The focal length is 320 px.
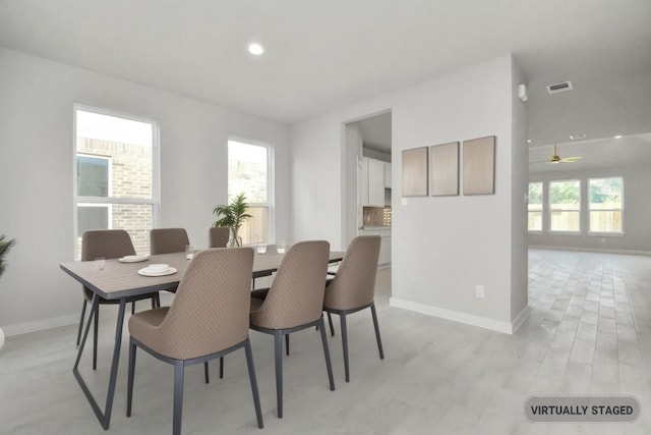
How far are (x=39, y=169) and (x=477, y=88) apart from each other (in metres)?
4.34

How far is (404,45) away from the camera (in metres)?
2.83

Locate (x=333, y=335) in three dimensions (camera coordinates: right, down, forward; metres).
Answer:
(0.07, 1.07, 2.92)

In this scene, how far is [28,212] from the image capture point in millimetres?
3025

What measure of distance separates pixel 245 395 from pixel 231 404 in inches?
4.4

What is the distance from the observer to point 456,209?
3357mm

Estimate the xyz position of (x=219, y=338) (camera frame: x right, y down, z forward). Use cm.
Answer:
(-51, 58, 153)

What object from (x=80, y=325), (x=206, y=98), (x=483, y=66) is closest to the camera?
(x=80, y=325)

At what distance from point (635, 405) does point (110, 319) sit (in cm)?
431

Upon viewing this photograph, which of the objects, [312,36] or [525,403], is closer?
[525,403]

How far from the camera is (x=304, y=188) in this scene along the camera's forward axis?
5.11 metres

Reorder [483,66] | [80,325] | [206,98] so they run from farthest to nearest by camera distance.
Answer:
[206,98] > [483,66] > [80,325]

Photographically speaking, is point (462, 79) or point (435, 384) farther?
point (462, 79)

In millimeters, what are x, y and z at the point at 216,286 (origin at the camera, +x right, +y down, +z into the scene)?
(-504, 319, 1478)

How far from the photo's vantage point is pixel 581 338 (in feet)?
9.23

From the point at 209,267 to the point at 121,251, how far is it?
190 centimetres

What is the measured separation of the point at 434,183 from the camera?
3.50m

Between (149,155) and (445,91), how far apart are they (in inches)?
137

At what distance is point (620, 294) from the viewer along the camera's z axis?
439cm

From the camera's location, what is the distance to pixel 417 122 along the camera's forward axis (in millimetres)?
3660

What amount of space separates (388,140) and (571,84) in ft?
10.3

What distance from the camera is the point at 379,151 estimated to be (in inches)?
285

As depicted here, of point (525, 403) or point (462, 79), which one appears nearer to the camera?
point (525, 403)
